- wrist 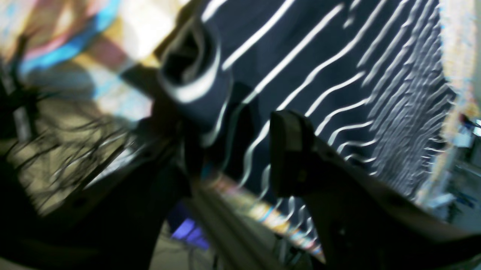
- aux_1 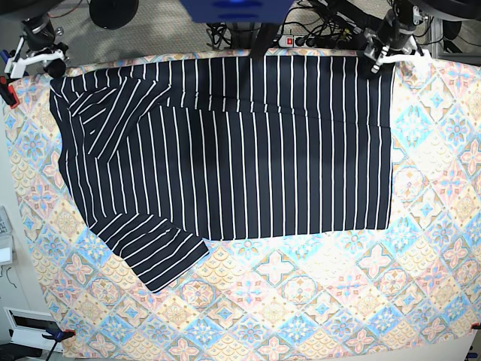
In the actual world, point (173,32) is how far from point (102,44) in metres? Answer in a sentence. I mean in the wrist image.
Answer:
In the real scene, point (173,32) and point (102,44) are separated by 0.030 metres, point to point.
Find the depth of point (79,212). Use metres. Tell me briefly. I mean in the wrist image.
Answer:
Judging by eye, point (79,212) is 0.053 metres from the camera.
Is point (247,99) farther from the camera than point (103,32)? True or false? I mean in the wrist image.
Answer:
true
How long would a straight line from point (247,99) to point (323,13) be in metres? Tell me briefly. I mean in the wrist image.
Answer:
The distance from point (247,99) to point (323,13) is 0.080 metres.
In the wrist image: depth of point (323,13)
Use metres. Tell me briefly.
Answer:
The distance from the camera to point (323,13) is 0.137 metres.
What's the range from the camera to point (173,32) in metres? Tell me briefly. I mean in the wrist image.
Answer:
The camera is separated from point (173,32) by 0.093 metres.
